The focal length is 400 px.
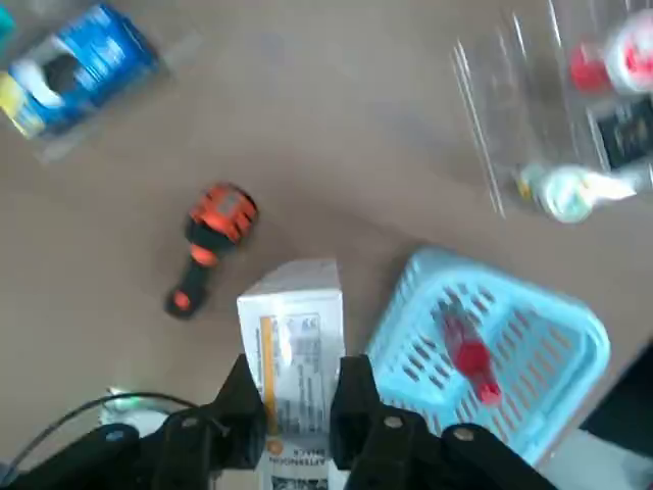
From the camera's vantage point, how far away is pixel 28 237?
610mm

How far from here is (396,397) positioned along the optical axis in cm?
66.1

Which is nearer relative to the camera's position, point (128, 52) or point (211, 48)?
point (128, 52)

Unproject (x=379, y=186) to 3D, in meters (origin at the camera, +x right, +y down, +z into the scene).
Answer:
(0.070, -0.090, 0.563)

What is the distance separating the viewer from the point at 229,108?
53.7 centimetres

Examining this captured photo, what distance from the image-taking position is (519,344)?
55.4 centimetres

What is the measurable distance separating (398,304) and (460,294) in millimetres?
117

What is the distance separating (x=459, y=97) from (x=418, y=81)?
0.193ft

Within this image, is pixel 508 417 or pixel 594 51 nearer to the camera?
pixel 594 51

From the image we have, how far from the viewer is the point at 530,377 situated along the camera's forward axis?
1.692 feet

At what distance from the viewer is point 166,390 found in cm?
69.5

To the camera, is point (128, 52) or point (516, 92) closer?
point (128, 52)

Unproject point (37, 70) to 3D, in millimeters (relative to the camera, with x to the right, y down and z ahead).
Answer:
(-336, -205, 450)

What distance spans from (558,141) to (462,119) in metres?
0.135

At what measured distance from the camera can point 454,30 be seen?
0.495m

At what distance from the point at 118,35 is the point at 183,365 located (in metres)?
0.501

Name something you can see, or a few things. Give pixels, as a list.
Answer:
- cookies (293, 361)

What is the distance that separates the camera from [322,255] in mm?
599
